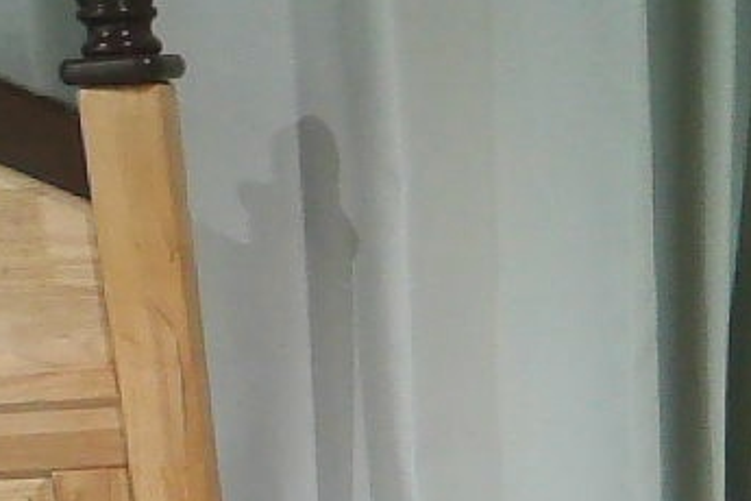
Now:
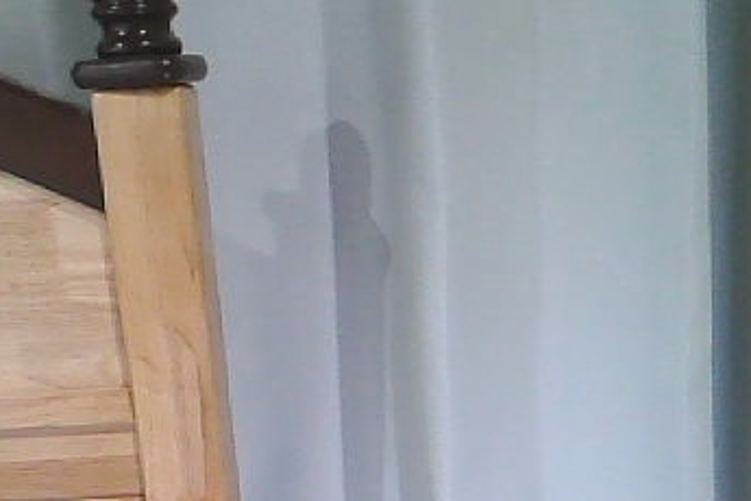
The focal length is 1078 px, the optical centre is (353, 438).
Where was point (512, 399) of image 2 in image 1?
[473, 376]
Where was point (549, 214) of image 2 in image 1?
[505, 203]
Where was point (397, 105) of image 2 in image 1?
[362, 101]
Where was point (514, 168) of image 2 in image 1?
[472, 160]
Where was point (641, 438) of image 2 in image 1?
[592, 413]
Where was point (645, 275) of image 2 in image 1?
[595, 260]
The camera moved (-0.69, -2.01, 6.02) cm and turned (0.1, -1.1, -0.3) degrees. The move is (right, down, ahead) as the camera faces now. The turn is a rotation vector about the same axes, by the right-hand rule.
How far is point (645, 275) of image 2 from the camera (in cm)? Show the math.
In image 1: (595, 260)
Lens distortion: small
With the camera's turn undone = (595, 260) rotated by (-0.1, 1.1, 0.3) degrees = (618, 262)
Disparity in x = 618 − 645 = -27 px
Pixels from centre = 618 − 353 = 265 px
Depth = (focal length × move right − pixels from centre × move ahead) ÷ disparity = (1078 × (-0.69) − 265 × 6.02) ÷ (-27) = (-743.82 − 1595.3) ÷ (-27) = -2339.12 ÷ (-27) = 86.6 cm
